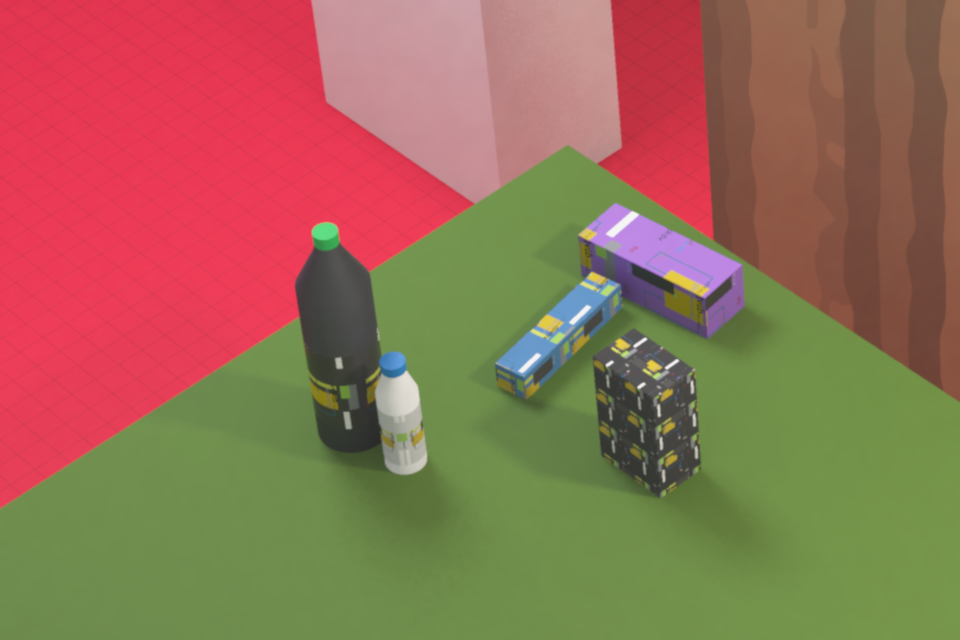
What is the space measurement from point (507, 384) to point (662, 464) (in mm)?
265

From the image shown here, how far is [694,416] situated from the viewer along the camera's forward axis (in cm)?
421.0

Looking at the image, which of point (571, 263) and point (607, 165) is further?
point (607, 165)

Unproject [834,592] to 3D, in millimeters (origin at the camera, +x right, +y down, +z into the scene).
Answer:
(397, 305, 4115)

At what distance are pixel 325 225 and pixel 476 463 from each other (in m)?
0.353

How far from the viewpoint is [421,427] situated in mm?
4281

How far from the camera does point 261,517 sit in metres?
4.277

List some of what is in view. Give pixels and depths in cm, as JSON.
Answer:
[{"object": "bottle", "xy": [340, 343], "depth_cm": 422.3}]

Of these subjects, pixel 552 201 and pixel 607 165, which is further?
pixel 607 165

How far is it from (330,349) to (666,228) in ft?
1.627

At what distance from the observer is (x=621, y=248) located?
14.651 ft

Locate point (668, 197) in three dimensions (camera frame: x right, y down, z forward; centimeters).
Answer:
(29.7, -19.3, 579.6)

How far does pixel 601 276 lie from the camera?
447.6 cm

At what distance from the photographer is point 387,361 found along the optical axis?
4219mm

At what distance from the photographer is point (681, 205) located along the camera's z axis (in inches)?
227.55

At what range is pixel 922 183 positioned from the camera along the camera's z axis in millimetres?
4607

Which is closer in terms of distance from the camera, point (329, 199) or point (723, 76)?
point (723, 76)

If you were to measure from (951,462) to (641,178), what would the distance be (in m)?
1.660
